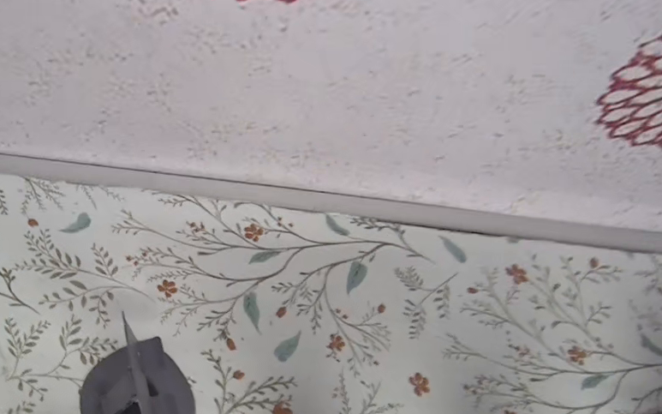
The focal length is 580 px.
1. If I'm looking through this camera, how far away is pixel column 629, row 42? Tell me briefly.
The camera is 49.2 centimetres from pixel column 629, row 42.
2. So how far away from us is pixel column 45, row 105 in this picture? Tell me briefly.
It's about 43.5 centimetres away.
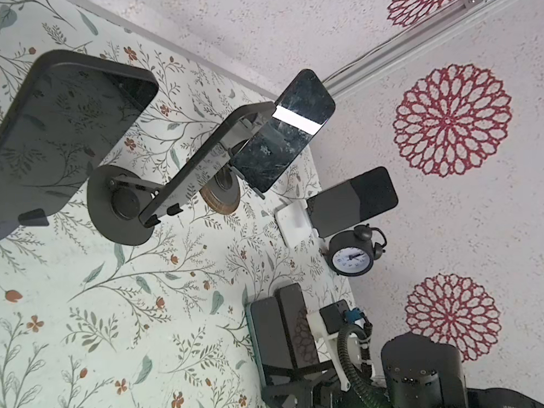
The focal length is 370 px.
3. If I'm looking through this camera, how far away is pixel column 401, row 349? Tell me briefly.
The camera is 36.9 centimetres from pixel column 401, row 349.
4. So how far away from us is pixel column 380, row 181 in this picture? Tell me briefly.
It's about 64.7 centimetres away.
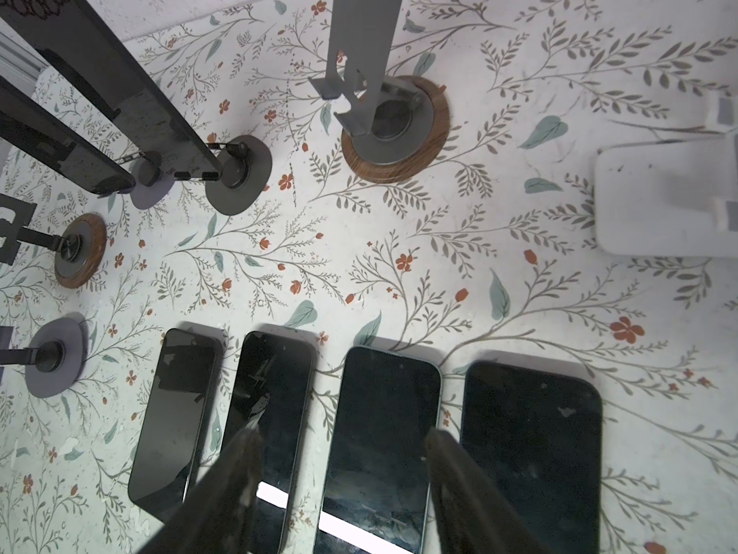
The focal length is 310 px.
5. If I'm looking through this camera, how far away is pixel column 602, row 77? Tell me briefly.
The camera is 23.0 centimetres from pixel column 602, row 77.
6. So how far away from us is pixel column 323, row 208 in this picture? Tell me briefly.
It's about 27.8 centimetres away.
